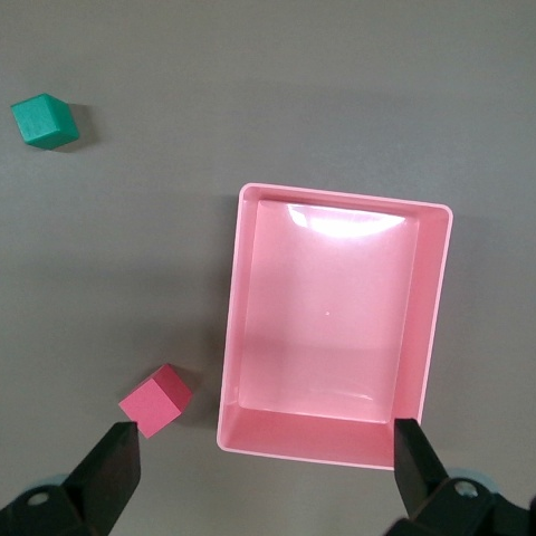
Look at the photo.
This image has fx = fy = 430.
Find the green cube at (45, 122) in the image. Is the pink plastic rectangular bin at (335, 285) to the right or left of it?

right

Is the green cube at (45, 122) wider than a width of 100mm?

no

